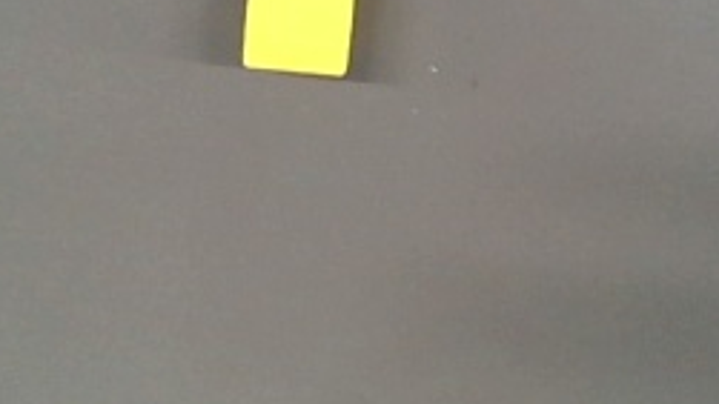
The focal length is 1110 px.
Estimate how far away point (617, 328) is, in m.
0.60
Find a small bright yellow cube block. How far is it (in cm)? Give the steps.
Pixel: (299, 1)
Endpoints: (248, 11), (354, 21)
Apparent size = sqrt((354 - 248)^2 + (21 - 11)^2) = 106 px
Actual size: about 5.0 cm
Distance from the camera = focal length * actual size / apparent size = 1110 * 5.0 / 106 = 52.4 cm
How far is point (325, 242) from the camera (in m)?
0.59
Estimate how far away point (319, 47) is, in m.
0.52
